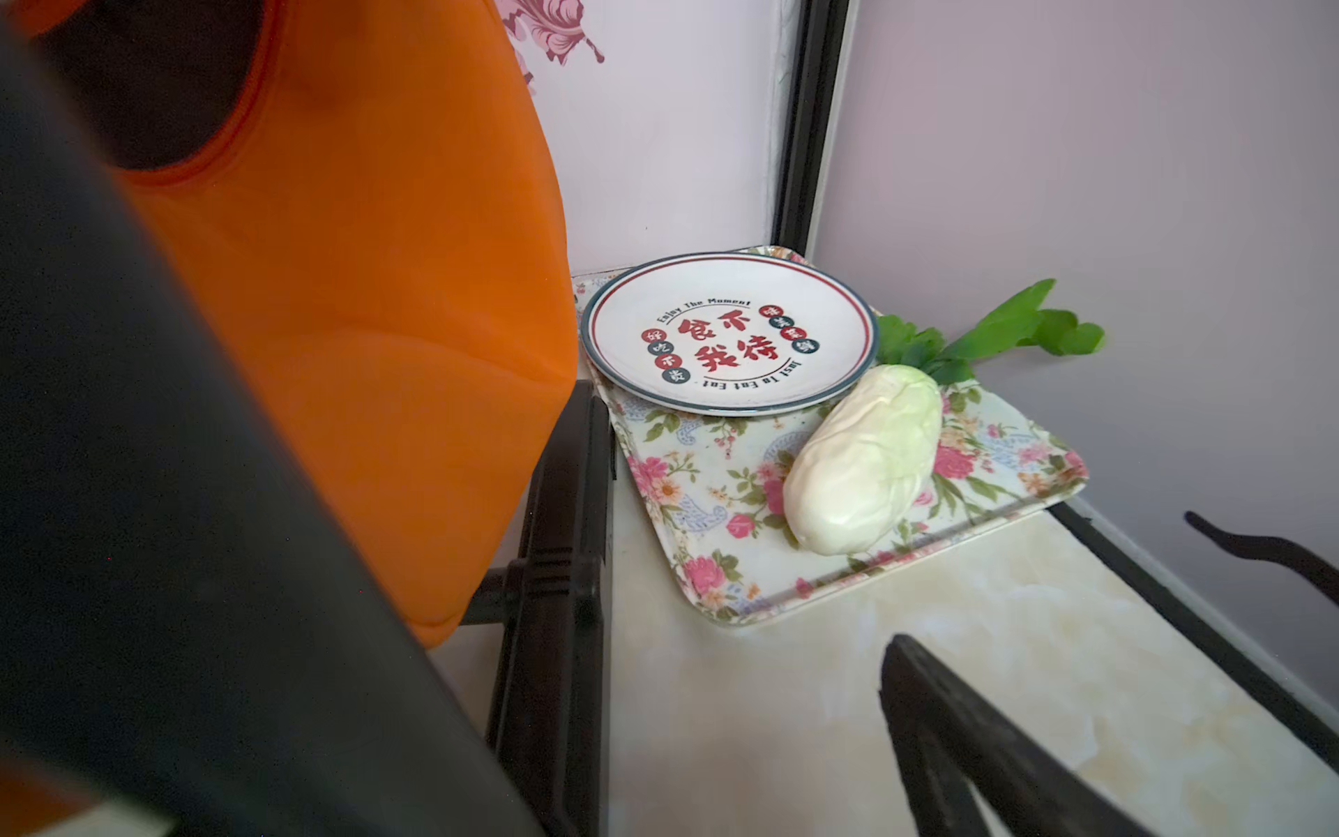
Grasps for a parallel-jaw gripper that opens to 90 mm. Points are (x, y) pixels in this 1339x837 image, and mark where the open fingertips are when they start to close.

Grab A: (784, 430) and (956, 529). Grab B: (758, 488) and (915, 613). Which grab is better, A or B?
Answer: A

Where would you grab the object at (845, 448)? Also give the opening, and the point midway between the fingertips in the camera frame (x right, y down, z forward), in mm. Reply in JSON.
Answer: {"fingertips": [[795, 442], [939, 517]], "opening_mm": 73, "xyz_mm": [105, 35, 236]}

